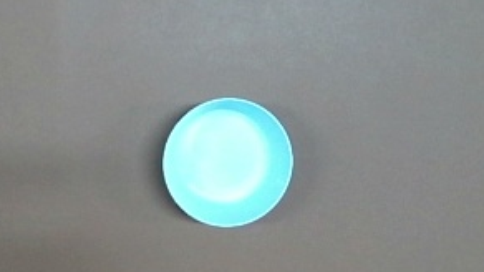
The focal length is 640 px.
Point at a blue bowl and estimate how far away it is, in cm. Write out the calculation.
Pixel: (226, 156)
Edge pixels: (163, 162), (292, 162)
Span in the image = 292 − 163 = 129 px
True span ≈ 12.2 cm
Distance from the camera = focal length × true span / span in the image = 640 × 12.2 / 129 = 60.5 cm
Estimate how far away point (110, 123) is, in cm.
63.2
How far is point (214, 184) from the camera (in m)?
0.625
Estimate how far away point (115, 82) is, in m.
0.626
